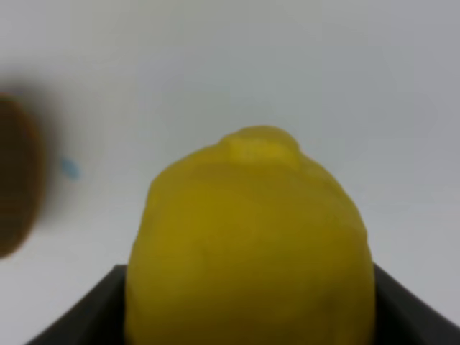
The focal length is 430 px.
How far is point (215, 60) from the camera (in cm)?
22.8
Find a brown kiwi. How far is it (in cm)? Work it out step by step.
Location: (21, 147)
Endpoints: (22, 108), (22, 242)
Size in pixels = 242 - 108 = 134 px
Physical size ≈ 6.4 cm
Distance from the camera = focal length × physical size / size in pixels = 430 × 6.4 / 134 = 20.5 cm
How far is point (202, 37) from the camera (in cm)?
22.5
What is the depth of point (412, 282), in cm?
10.1
